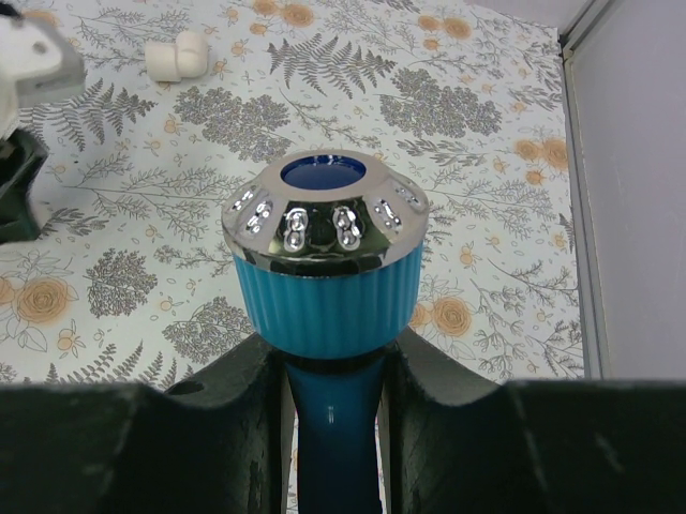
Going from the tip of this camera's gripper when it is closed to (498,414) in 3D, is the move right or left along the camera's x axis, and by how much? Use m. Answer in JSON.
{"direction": "right", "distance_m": 0.017}

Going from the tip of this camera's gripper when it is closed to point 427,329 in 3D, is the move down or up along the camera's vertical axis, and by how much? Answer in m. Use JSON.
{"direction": "down", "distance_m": 0.049}

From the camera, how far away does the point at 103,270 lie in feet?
1.19

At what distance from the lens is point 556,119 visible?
20.94 inches

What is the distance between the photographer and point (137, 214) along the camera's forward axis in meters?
0.39

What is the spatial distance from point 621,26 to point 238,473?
69.2cm

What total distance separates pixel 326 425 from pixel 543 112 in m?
0.55

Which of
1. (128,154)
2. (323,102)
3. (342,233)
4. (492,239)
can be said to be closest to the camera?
(342,233)

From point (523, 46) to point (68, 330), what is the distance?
637 millimetres

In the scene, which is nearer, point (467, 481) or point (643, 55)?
point (467, 481)

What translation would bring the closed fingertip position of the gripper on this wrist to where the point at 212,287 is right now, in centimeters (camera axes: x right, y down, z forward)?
(-11.3, 0.8, 22.5)

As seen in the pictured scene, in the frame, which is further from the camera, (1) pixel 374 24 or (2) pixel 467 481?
(1) pixel 374 24

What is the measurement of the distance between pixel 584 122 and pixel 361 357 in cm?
59.7

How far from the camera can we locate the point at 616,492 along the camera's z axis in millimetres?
29

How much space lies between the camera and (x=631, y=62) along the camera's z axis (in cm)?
50.6

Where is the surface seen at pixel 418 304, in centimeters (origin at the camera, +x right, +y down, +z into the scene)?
(7.4, 4.4, 40.3)

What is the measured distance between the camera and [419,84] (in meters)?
0.51

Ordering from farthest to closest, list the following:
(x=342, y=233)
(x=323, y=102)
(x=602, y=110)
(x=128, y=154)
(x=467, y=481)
1. (x=602, y=110)
2. (x=323, y=102)
3. (x=128, y=154)
4. (x=342, y=233)
5. (x=467, y=481)

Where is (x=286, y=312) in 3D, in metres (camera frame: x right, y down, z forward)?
(-0.011, 0.011, 0.086)

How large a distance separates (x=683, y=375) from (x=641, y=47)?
0.38 m

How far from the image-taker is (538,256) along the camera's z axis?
0.45 m

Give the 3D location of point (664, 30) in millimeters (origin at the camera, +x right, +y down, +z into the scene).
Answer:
(363, -257, 469)

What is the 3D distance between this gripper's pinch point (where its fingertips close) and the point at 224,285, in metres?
0.25

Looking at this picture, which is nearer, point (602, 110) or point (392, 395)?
point (392, 395)

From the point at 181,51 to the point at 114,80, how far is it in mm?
81

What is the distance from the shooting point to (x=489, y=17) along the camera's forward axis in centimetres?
58.5

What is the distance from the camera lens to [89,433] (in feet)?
0.10
